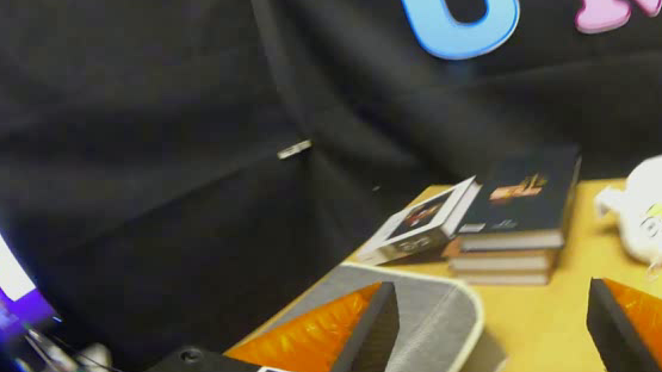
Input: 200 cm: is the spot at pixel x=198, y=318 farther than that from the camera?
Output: No.
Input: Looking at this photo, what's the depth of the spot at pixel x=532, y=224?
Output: About 46.3 cm.
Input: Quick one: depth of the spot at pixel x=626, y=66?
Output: About 55.4 cm.
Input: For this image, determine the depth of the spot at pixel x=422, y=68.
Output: About 89.1 cm.
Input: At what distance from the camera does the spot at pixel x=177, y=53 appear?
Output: About 104.2 cm.
